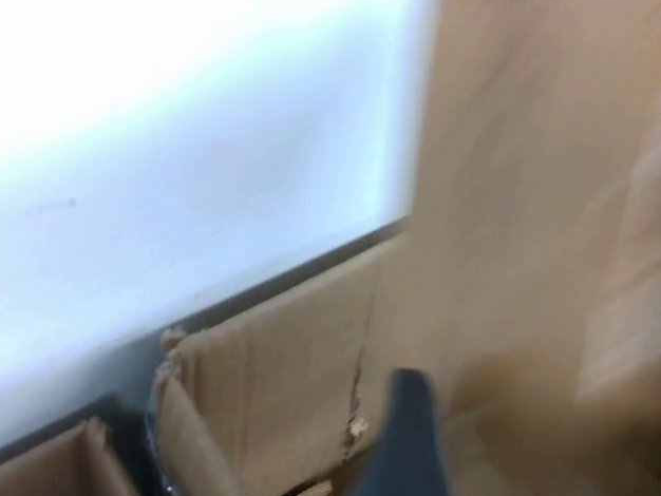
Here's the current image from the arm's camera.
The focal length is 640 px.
Is distance camera to the surface at (69, 351) smaller than 10 cm? Reply YES or NO. NO
What distance is the surface at (282, 441) from the camera at? In centimeters, please. No need to be exact. 27
How far is the surface at (264, 118) from where the picture was taken? In centimeters, please. No need to be exact. 19
camera to the surface at (90, 256) distance pls
In centimeters, please. No need to be exact. 18
The surface at (420, 26) is further than the surface at (208, 95) by how much? In centimeters, please. No need to be exact. 4
What's the distance to the surface at (373, 95) from the camera position? In centimeters, please. No need to be exact. 22
